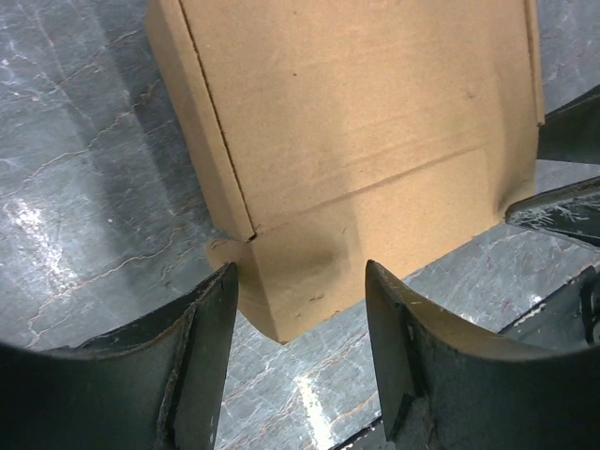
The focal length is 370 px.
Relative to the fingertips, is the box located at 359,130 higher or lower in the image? higher
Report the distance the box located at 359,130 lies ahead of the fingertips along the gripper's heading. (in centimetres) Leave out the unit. 4.4
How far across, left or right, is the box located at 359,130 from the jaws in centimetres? right by 2.4
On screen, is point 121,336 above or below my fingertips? below
